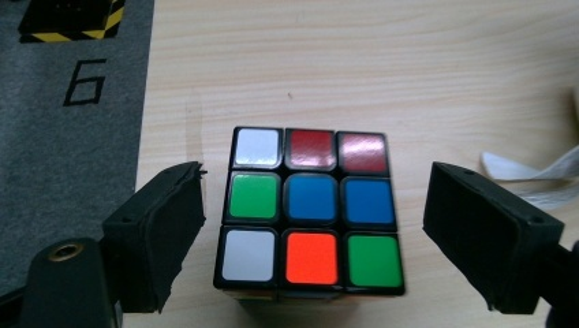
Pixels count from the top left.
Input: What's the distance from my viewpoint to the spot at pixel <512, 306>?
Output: 68 mm
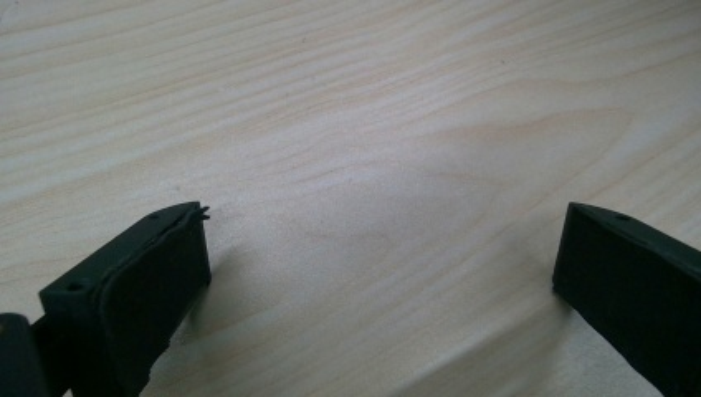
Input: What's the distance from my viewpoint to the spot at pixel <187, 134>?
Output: 118 mm
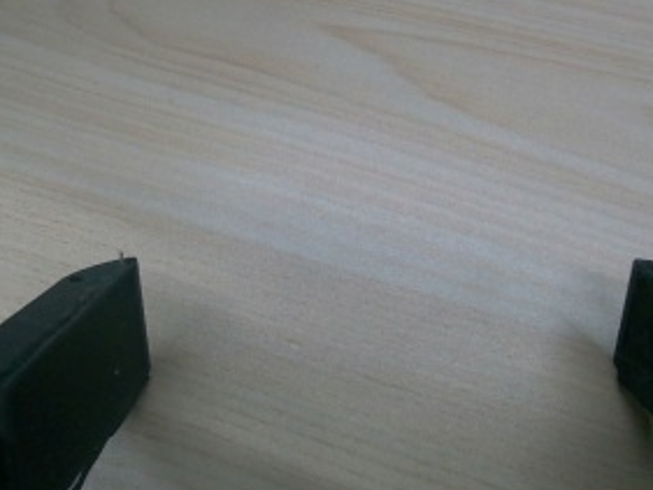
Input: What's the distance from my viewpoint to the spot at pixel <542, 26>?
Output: 142 mm
